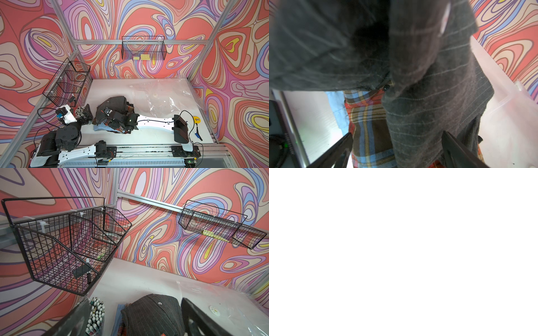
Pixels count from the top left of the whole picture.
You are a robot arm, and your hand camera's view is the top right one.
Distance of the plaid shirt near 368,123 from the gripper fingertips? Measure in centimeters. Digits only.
6.4
